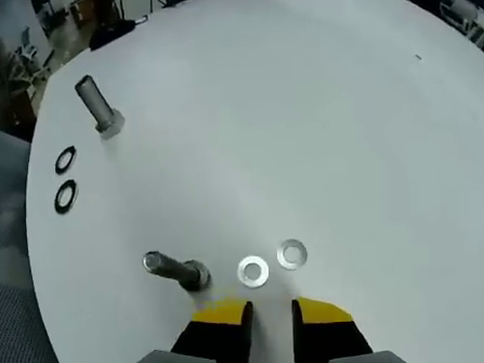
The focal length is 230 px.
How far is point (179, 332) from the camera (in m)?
0.123
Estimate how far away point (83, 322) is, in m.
0.119
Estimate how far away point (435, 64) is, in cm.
26.5
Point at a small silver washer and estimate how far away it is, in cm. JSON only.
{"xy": [251, 260], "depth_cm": 14.3}
